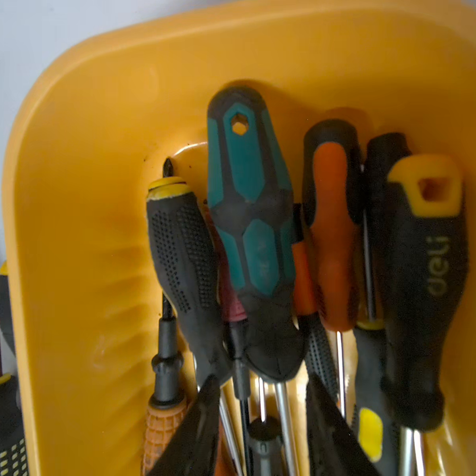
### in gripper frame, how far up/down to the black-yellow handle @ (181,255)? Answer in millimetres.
up: 36 millimetres

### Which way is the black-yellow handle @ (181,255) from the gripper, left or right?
left

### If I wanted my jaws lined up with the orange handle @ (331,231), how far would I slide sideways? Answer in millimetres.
right: 29 millimetres

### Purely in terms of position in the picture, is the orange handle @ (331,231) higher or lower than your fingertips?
higher

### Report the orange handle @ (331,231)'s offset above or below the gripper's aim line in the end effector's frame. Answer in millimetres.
up: 41 millimetres

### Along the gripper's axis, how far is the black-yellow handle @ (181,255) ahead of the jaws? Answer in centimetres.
roughly 2.5 centimetres

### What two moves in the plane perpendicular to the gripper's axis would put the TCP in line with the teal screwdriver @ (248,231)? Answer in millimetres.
left: 4 millimetres and up: 48 millimetres

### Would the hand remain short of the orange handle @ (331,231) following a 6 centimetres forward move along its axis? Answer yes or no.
no

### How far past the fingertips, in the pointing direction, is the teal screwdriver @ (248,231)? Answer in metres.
roughly 0.021 metres

